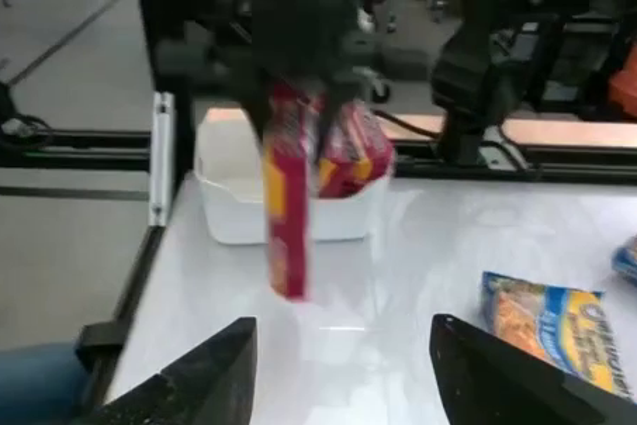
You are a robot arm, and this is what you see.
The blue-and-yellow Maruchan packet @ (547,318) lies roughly 13 inches from the fingertips.
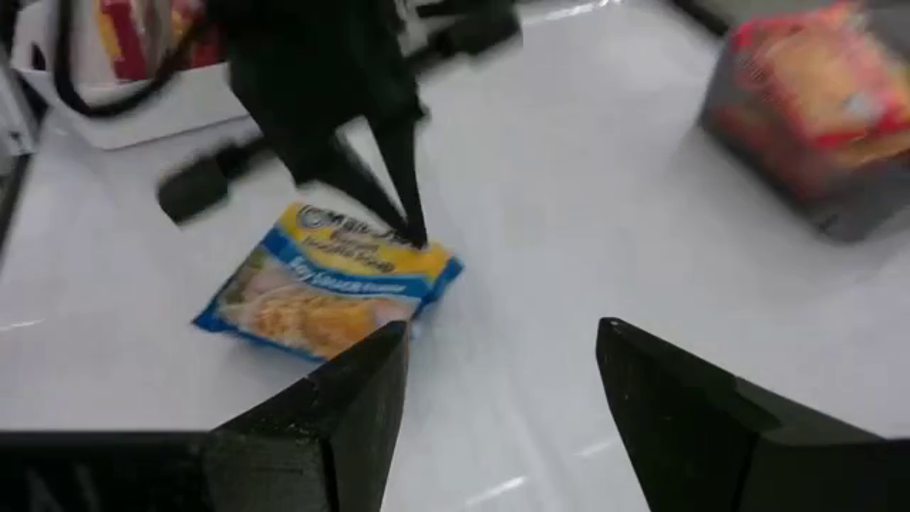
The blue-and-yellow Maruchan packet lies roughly 8 inches from the fingertips.
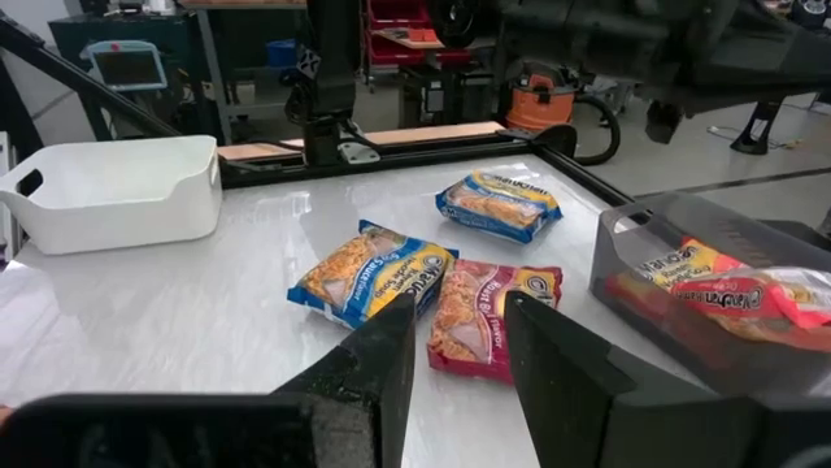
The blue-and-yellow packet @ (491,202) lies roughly 16 inches from the fingertips.
